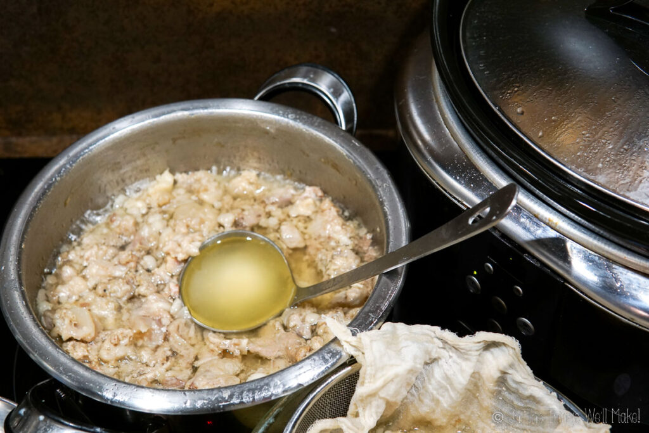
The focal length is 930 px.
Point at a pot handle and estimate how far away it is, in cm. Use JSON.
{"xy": [318, 87], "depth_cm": 72.7}
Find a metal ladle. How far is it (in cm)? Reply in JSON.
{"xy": [367, 269], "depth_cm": 64.5}
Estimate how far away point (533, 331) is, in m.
0.65
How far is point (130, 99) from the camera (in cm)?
96.2
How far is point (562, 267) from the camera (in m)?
0.60
